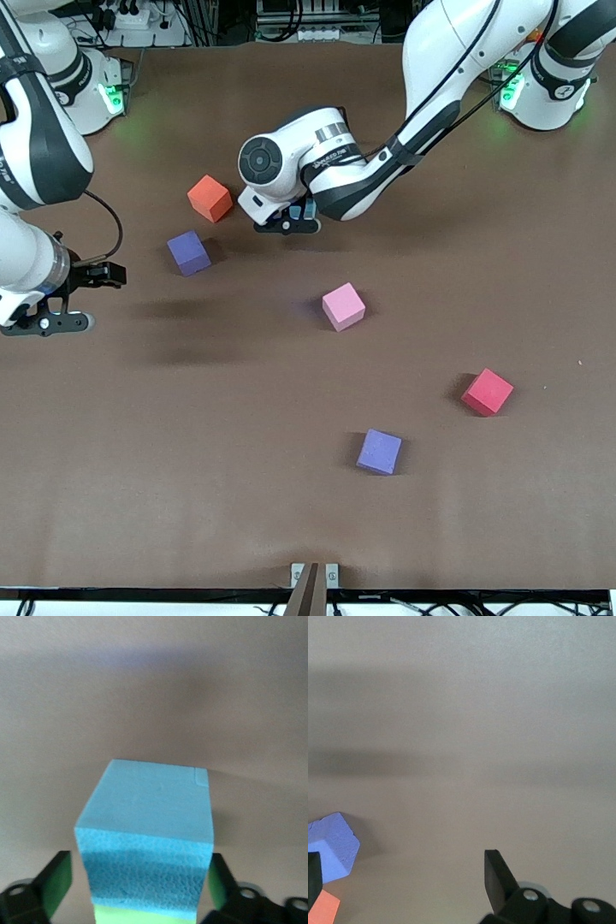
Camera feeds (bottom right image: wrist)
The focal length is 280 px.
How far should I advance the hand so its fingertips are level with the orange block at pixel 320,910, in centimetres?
About 20.8 cm
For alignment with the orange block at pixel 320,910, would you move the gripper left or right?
Left
